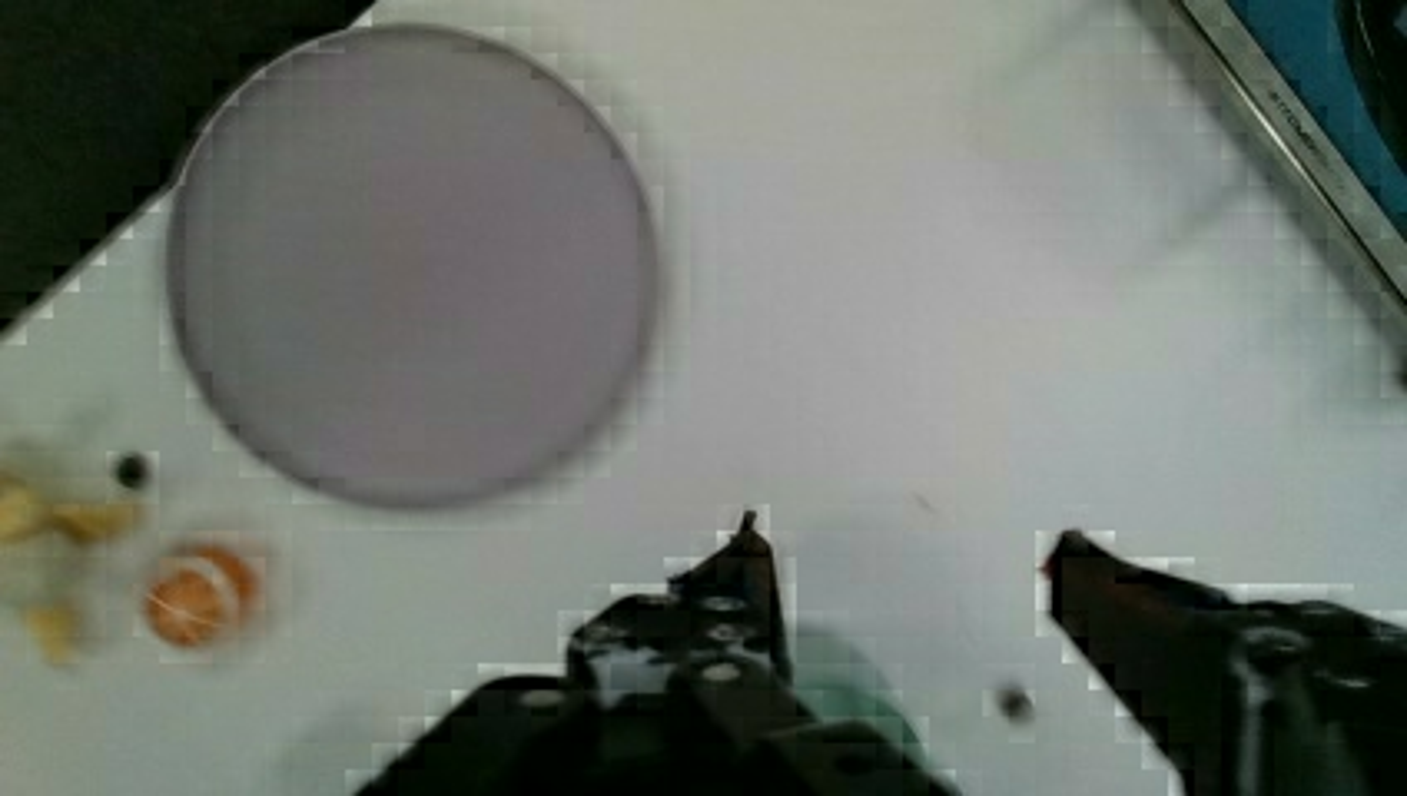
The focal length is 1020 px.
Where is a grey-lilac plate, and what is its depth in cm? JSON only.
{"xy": [413, 260], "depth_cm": 52.3}
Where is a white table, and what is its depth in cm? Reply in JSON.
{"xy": [927, 300], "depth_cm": 54.0}
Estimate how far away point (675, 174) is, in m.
0.537
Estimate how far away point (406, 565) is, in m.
0.539
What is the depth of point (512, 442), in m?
0.540
